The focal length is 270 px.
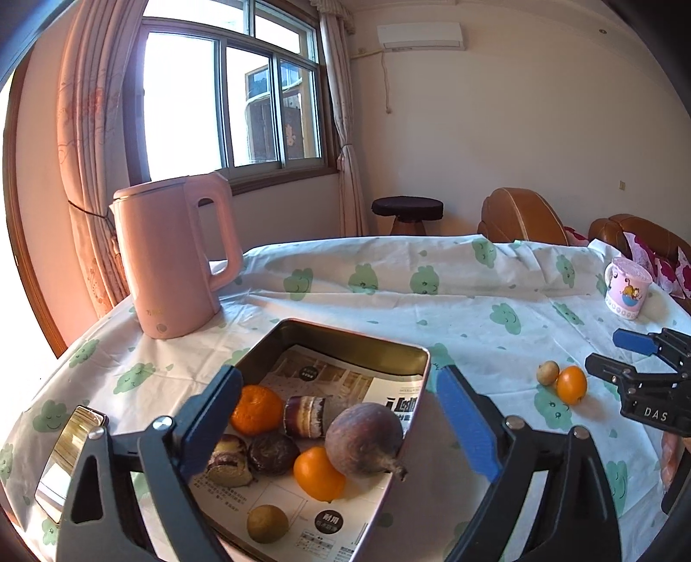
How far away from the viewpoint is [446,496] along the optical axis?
131 millimetres

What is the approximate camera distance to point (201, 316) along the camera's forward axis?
1.118 feet

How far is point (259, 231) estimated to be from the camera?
145.7 cm

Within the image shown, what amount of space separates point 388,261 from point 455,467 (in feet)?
0.981

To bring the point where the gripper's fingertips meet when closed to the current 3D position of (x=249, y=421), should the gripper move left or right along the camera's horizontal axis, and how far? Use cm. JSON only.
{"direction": "left", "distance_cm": 6.4}

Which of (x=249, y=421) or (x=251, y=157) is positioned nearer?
(x=249, y=421)

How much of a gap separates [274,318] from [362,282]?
0.455ft

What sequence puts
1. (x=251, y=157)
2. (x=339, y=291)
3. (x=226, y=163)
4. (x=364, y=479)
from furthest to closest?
(x=251, y=157)
(x=226, y=163)
(x=339, y=291)
(x=364, y=479)

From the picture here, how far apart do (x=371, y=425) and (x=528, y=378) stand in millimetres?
194

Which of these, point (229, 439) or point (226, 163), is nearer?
point (229, 439)

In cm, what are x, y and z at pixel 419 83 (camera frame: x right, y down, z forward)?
(73.8, -193.0, 173.8)

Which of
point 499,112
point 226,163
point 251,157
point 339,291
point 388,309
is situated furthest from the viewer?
point 499,112

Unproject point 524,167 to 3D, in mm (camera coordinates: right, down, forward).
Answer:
(1667, -1149, 1714)

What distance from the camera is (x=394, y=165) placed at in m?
2.228

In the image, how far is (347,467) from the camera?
4.88 inches

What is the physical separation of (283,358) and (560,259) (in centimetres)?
48.5

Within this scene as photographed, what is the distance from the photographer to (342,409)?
8.36 inches

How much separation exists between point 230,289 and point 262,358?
0.703 feet

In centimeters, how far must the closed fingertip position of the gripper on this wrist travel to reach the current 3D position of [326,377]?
12.4

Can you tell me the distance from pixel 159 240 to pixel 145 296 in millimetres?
81

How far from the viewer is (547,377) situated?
0.621 feet

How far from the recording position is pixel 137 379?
0.788ft

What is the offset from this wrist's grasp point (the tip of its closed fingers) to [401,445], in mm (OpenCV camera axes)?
(38, 52, 3)

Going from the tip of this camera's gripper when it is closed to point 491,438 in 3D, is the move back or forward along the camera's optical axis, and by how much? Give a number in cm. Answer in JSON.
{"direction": "back", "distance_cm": 6.9}

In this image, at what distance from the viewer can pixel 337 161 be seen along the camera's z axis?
2.115 meters

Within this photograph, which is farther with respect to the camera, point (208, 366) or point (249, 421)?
point (208, 366)

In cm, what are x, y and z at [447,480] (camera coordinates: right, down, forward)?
(7.8, 13.1, 14.3)
